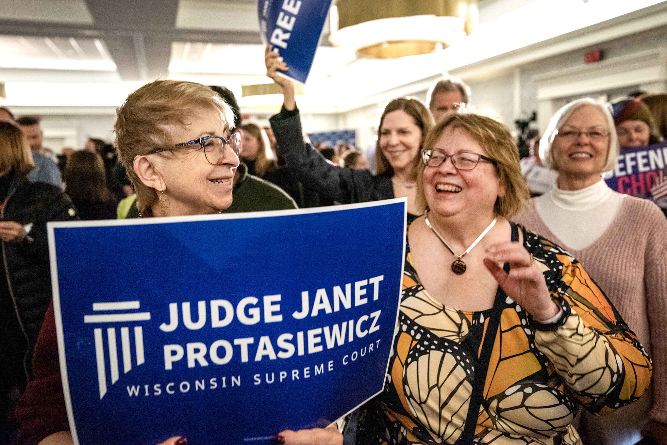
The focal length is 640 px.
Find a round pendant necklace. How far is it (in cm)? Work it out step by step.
Pixel: (457, 262)
Opposite edges: (449, 251), (495, 224)
Apparent size = √((495 − 449)² + (251 − 224)²) = 53 px
True size ≈ 10.4 cm
Distance = focal length × true size ÷ apparent size = 640 × 10.4 ÷ 53 = 125.6 cm
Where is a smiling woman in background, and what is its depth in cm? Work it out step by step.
Pixel: (346, 181)
Opposite edges: (270, 121), (415, 170)
Apparent size = √((415 − 270)² + (170 − 121)²) = 153 px
True size ≈ 47.5 cm
Distance = focal length × true size ÷ apparent size = 640 × 47.5 ÷ 153 = 198.7 cm
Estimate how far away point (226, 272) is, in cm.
84.0
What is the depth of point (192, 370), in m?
0.84
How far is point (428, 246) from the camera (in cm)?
130.5
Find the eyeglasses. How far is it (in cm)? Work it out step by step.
Pixel: (212, 147)
Opposite edges: (149, 152), (240, 145)
Apparent size = √((240 − 149)² + (152 − 145)²) = 91 px
True size ≈ 15.3 cm
Distance = focal length × true size ÷ apparent size = 640 × 15.3 ÷ 91 = 107.6 cm
